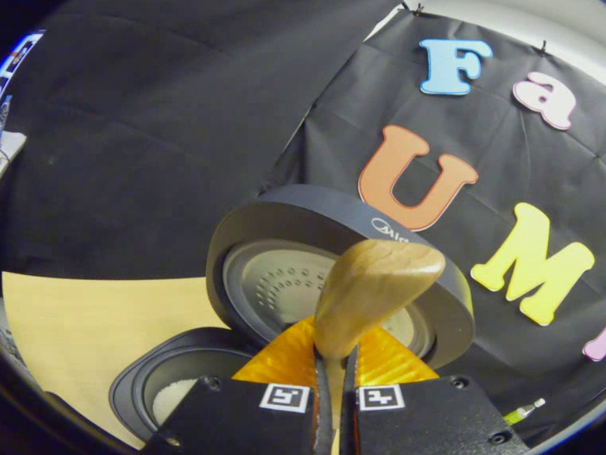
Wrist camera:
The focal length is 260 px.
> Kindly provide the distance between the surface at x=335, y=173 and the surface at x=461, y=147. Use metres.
approx. 0.409 m
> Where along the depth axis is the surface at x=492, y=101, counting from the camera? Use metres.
approx. 0.540 m
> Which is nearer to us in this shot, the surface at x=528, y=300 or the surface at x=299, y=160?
the surface at x=528, y=300
